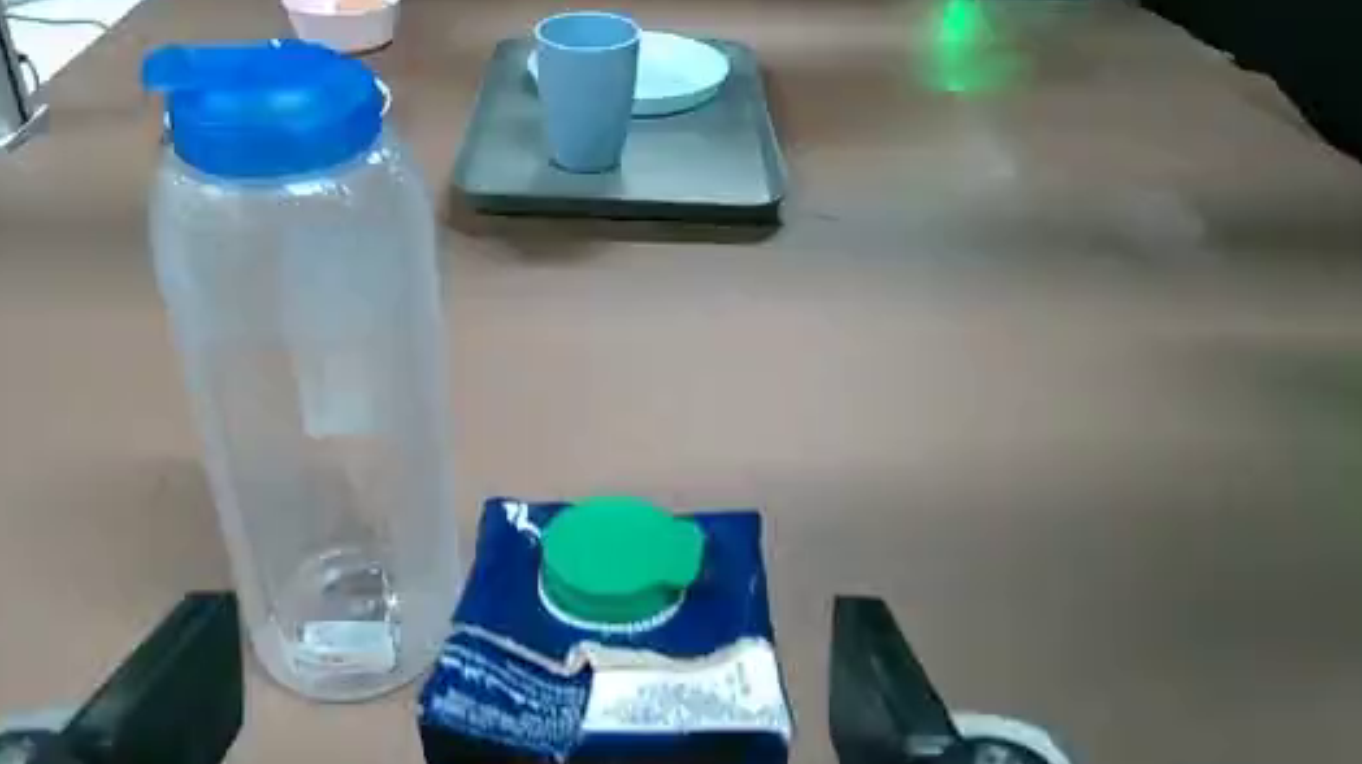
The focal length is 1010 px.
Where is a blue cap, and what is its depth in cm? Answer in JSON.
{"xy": [258, 110], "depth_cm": 28.3}
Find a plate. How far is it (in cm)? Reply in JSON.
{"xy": [679, 71], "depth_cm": 89.9}
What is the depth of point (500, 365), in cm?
58.9
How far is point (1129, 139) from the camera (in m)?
0.87
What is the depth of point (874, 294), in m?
0.66
